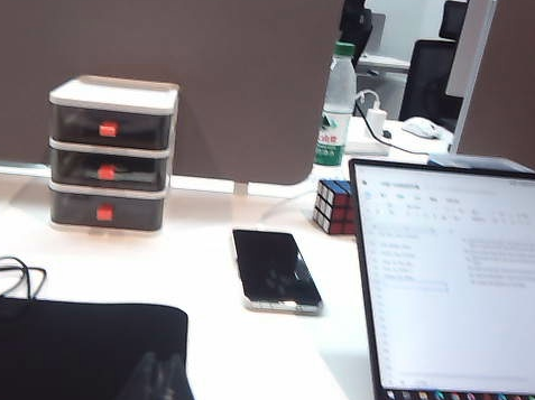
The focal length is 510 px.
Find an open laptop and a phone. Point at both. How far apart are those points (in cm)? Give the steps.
Open laptop: at (463, 304), depth ≈ 34.1 cm
Phone: at (276, 269), depth ≈ 52.3 cm
Gap in the image plane ≈ 10.1 cm
Depth gap = 52.3 − 34.1 = 18.2 cm
Distance = √(gap in the image plane² + depth gap²) = √(10.1² + 18.2²) = 20.8 cm
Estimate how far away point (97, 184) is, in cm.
57.4
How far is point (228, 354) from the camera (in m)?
0.398
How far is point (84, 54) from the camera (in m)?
0.681
